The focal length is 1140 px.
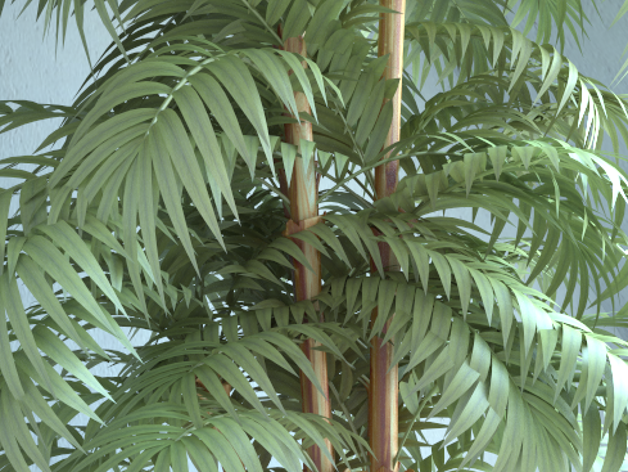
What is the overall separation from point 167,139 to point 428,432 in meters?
1.71

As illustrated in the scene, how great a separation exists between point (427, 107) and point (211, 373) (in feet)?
1.48

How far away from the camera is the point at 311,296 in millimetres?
1038

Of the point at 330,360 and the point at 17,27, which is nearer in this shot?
the point at 330,360

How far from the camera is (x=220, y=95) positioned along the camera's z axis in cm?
83

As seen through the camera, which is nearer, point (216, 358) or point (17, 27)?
point (216, 358)

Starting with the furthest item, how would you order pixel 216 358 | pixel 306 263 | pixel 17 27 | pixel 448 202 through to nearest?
pixel 17 27
pixel 448 202
pixel 306 263
pixel 216 358

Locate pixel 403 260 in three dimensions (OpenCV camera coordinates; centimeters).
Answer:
(7, 2, 94)

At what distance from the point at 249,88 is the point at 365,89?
8.2 inches

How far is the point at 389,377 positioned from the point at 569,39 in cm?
124

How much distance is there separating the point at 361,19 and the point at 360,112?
0.28ft

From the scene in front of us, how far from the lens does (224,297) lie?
45.4 inches

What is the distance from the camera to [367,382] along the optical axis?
44.3 inches

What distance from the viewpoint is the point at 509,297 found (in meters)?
0.91

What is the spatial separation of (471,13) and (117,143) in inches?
26.6

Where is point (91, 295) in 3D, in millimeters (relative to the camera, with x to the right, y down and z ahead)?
(-141, 38, 746)

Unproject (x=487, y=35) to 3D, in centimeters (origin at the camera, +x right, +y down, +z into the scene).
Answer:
(17, -20, 112)

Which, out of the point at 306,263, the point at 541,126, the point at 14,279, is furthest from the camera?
the point at 541,126

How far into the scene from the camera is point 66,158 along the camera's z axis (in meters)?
0.83

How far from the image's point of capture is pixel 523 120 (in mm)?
1179

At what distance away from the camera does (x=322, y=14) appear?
100 cm

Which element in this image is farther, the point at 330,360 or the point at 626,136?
the point at 626,136

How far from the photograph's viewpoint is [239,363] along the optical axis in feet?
2.89
